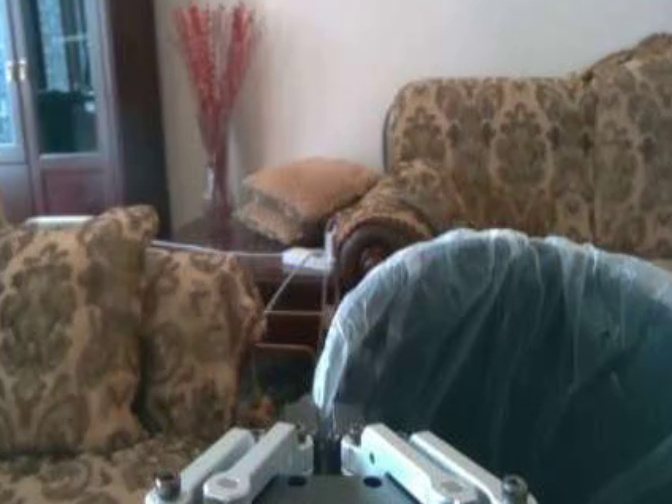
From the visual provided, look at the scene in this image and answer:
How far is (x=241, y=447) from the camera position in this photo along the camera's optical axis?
0.149m

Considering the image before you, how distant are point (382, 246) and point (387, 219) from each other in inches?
2.62

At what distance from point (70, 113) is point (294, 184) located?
1095 mm

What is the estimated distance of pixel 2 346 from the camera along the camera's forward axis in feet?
3.242

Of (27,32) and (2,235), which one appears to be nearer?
(2,235)

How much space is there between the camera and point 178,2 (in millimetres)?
2461

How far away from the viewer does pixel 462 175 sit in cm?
202.0

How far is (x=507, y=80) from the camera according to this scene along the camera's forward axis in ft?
6.687

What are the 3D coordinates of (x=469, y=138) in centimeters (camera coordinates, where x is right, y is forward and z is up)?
(50.6, 201.5, 32.8)

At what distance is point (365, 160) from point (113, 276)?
5.076 ft

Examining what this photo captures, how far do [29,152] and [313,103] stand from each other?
1.330 meters

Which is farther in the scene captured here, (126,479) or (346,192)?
(346,192)

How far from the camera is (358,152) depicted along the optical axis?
2411 millimetres

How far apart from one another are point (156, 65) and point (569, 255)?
2524 millimetres

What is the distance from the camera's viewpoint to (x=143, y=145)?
2.381 meters

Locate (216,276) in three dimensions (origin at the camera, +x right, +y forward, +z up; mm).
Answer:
(-268, 1123, -39)

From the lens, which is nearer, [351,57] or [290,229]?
[290,229]

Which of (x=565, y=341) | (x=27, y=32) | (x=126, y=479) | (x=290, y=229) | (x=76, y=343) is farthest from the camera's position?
(x=27, y=32)

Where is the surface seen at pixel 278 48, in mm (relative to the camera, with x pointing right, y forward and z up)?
(-280, 2407, 724)

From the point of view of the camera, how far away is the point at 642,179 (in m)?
1.923

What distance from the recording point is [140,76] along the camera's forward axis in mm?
2343

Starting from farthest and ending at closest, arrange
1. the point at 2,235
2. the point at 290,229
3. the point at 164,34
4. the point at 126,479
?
the point at 164,34, the point at 290,229, the point at 2,235, the point at 126,479

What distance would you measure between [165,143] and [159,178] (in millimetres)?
149
